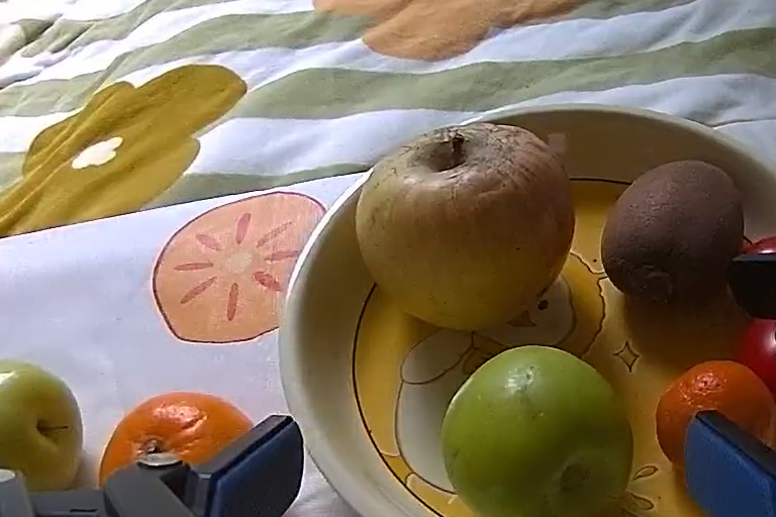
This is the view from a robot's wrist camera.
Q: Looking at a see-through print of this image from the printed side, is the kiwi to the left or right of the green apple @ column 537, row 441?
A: Right.
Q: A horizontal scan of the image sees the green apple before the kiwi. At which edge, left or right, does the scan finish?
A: Right.
